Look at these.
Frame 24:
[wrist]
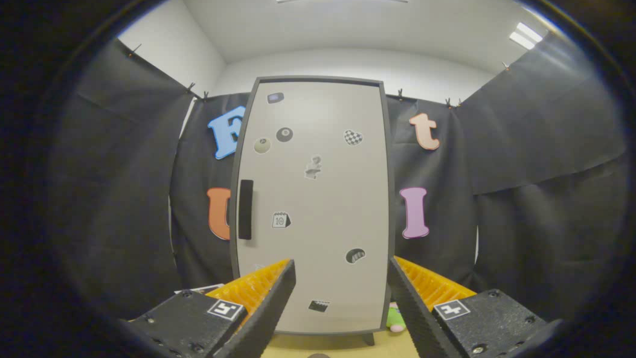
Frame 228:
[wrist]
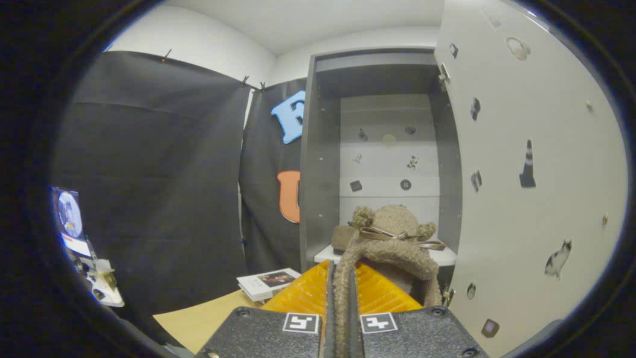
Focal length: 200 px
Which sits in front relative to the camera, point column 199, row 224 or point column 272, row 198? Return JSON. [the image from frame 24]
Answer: {"result": "point column 272, row 198"}
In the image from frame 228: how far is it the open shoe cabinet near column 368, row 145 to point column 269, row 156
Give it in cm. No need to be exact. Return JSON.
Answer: {"result_cm": 65}
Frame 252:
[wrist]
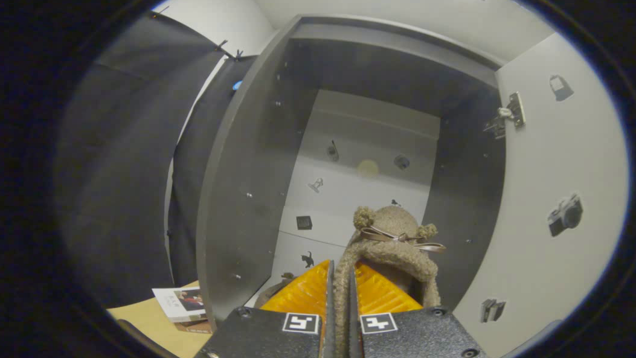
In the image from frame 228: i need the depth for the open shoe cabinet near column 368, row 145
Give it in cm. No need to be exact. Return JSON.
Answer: {"result_cm": 69}
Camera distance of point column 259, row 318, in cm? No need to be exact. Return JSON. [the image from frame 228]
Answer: {"result_cm": 6}
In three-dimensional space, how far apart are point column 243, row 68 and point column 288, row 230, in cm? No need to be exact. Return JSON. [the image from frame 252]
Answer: {"result_cm": 98}
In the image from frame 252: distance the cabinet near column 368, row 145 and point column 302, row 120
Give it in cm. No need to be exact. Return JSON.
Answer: {"result_cm": 18}
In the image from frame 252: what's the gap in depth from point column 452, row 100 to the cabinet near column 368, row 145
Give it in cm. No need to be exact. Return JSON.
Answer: {"result_cm": 16}
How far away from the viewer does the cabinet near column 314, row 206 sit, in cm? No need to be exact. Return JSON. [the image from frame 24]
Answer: {"result_cm": 43}
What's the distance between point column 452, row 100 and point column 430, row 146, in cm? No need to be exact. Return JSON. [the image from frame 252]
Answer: {"result_cm": 17}
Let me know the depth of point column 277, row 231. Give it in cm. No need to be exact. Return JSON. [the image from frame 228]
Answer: {"result_cm": 105}
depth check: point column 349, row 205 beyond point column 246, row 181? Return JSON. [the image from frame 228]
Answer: {"result": false}
